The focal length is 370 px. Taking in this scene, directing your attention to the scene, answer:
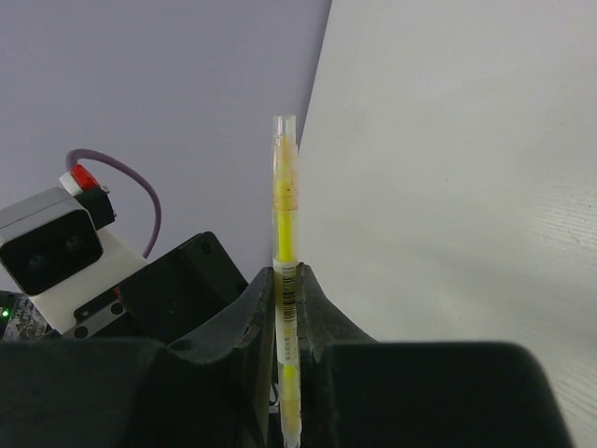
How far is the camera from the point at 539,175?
30.5 cm

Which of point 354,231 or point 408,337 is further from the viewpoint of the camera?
point 354,231

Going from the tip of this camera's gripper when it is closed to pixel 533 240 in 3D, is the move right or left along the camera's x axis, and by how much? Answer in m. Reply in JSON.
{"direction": "right", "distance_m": 0.198}

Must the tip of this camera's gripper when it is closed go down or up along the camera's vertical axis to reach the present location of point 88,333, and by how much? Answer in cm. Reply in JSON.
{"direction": "down", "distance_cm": 3.5}

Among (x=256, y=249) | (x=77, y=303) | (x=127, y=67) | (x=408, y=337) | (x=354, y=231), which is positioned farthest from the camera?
(x=256, y=249)

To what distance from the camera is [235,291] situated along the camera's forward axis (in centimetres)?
20.4

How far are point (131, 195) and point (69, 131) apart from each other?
0.139 meters

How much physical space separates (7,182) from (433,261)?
639mm

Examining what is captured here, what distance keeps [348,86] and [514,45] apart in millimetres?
299

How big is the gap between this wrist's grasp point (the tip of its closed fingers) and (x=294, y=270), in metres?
0.017

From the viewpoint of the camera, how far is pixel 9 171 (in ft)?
1.879

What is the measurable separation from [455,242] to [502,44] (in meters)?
0.199

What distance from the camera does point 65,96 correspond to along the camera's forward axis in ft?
1.903

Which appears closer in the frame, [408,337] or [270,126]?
[408,337]

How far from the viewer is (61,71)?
1.870ft

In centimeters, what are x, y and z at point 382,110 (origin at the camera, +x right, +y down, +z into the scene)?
(11.6, -16.3, 51.5)

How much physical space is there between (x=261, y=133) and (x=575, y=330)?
592mm

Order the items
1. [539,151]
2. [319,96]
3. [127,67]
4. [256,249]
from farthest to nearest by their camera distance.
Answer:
[256,249] > [319,96] > [127,67] > [539,151]

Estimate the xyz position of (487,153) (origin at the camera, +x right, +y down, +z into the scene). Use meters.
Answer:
(0.181, -0.071, 0.354)

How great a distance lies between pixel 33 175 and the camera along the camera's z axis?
0.586 meters

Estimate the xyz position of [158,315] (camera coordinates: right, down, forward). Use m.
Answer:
(-0.076, 0.047, 0.195)

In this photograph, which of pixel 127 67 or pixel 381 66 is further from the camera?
pixel 127 67

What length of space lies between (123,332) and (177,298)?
32 mm

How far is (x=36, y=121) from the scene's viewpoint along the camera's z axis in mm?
573

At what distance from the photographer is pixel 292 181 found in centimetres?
13.8

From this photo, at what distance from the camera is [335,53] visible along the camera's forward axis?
2.200 feet

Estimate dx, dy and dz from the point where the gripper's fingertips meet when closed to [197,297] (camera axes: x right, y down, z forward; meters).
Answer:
(-0.053, 0.020, 0.058)
